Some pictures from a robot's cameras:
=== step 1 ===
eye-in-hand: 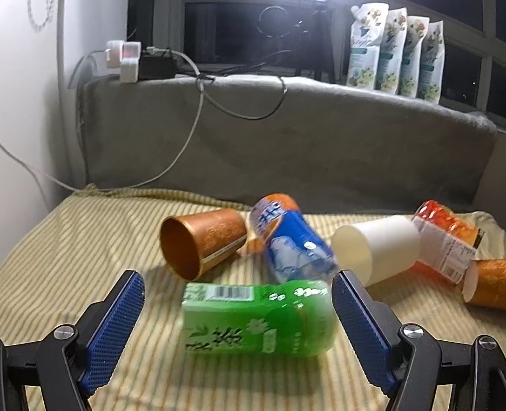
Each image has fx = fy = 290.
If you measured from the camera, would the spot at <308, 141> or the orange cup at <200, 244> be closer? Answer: orange cup at <200, 244>
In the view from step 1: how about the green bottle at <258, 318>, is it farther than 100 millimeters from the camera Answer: yes
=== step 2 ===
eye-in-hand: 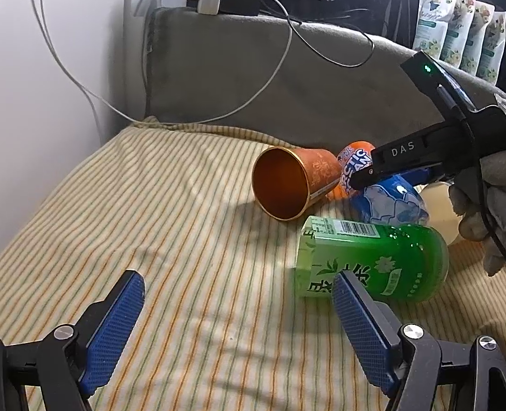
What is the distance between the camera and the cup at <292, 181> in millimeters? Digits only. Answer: 304
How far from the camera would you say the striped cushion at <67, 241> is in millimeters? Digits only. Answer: 218
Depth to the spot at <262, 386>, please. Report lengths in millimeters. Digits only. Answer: 148
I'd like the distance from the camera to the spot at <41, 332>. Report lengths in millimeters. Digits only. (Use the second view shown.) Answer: 146
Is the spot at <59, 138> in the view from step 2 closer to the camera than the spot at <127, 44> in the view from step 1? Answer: yes
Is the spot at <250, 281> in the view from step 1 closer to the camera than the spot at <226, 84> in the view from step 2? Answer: yes
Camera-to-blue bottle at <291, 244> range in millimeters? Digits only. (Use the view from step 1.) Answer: 278
